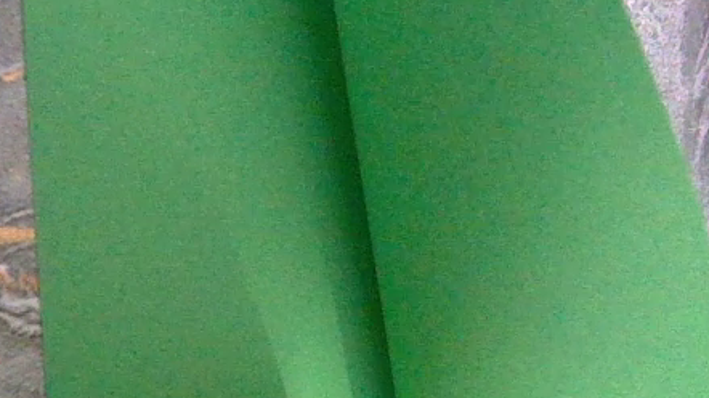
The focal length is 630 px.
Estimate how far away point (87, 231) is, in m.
0.065
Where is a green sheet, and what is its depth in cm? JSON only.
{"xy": [567, 368], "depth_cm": 8.1}
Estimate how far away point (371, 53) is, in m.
0.072
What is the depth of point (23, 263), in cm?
6.1
